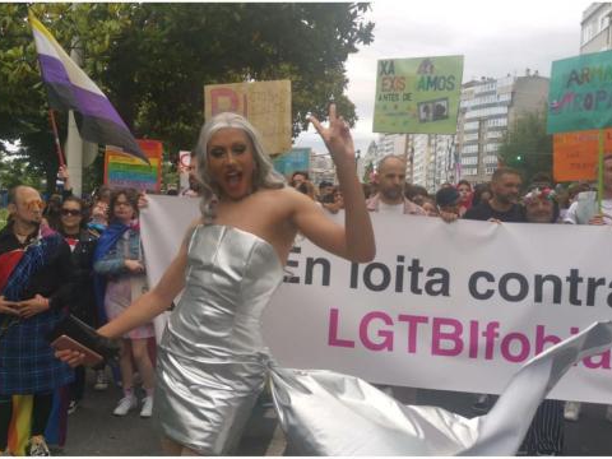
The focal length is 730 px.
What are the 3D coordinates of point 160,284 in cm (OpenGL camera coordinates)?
(-55, -21, -271)

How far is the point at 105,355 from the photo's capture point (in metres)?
2.59

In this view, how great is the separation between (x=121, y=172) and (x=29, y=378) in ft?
20.7

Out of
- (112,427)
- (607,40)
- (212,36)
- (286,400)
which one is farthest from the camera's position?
(607,40)

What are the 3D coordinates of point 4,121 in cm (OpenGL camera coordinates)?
(-844, 302, -2011)

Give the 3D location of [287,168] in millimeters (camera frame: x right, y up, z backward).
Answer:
(-458, 1492, -17998)

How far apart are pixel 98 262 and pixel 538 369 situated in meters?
3.59

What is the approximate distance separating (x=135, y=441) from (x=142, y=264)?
1.21 meters

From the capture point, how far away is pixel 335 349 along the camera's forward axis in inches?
179

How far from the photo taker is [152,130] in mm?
19783

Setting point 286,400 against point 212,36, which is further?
point 212,36

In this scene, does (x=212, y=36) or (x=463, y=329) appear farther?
(x=212, y=36)

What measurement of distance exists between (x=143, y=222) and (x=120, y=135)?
606 millimetres

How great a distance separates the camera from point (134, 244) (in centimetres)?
521

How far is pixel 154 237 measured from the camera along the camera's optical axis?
16.2 ft

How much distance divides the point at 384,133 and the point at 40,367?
4161 millimetres

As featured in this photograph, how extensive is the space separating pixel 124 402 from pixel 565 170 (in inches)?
144

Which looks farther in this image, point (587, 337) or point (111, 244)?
point (111, 244)

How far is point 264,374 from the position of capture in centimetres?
237

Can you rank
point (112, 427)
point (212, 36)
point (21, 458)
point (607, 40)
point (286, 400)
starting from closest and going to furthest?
point (286, 400)
point (21, 458)
point (112, 427)
point (212, 36)
point (607, 40)

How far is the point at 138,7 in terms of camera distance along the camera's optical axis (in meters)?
12.7

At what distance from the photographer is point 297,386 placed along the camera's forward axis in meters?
2.33

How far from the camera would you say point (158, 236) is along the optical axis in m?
4.95
